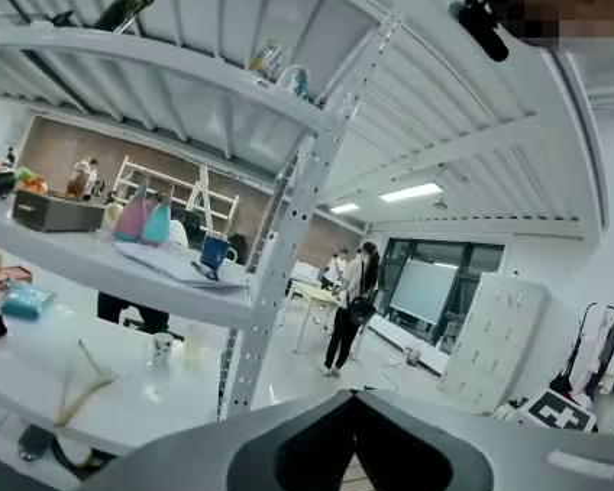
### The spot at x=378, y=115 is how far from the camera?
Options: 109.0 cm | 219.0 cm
219.0 cm

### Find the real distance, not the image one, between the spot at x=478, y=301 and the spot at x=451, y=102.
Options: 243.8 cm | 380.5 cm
243.8 cm

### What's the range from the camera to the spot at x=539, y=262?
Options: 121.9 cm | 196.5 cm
196.5 cm

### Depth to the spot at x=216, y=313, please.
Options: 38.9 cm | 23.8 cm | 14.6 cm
38.9 cm

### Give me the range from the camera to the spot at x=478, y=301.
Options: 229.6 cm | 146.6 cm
229.6 cm

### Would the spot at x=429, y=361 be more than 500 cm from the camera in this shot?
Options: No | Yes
No

